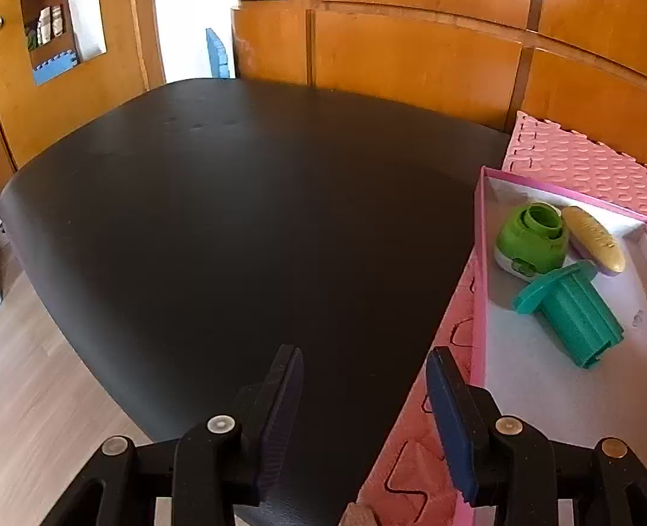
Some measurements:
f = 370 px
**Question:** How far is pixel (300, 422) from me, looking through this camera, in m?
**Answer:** 0.196 m, roughly.

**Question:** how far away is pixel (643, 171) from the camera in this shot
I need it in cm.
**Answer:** The camera is 37.4 cm from pixel (643, 171).

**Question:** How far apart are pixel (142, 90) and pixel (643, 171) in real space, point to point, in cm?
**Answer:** The distance is about 199.9 cm.

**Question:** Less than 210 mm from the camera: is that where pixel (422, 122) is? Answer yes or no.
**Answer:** No

